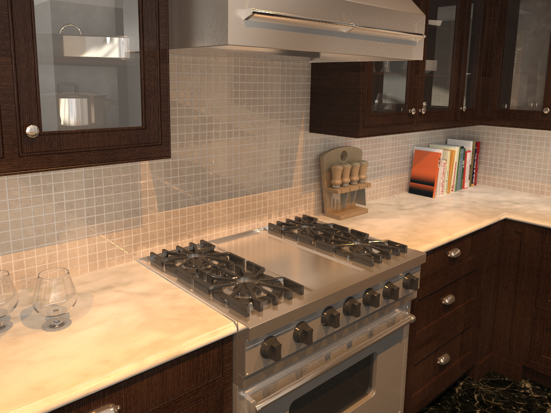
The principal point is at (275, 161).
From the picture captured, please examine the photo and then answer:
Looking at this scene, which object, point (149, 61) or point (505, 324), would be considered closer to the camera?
point (149, 61)

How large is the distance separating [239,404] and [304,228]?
34.0 inches

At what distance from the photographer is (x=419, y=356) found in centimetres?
213

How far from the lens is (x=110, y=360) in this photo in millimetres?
1149

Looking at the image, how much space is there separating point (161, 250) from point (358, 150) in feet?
3.83

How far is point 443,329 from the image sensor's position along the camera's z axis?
225cm

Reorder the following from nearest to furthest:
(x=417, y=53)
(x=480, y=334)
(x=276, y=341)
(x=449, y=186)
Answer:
(x=276, y=341), (x=417, y=53), (x=480, y=334), (x=449, y=186)

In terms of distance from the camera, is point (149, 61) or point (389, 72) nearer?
point (149, 61)

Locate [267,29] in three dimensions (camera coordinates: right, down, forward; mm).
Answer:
(-21, -360, 1299)

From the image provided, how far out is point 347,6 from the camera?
1502mm

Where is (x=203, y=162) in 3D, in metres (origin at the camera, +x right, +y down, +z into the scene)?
(-0.29, 0.00, 1.93)

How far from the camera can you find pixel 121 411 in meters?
1.15

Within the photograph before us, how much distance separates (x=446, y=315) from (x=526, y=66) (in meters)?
1.47

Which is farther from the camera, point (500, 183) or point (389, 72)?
point (500, 183)

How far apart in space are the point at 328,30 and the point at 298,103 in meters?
0.80

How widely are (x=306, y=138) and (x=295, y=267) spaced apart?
0.77 m

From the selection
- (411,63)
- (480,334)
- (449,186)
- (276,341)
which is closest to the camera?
(276,341)

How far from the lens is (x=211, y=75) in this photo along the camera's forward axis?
6.24ft

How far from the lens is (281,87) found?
7.10 ft

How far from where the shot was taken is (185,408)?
1.28 meters

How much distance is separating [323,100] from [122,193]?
102 cm

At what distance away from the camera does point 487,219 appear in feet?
7.92

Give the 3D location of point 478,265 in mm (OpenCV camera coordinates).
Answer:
(1032, 532, 2420)
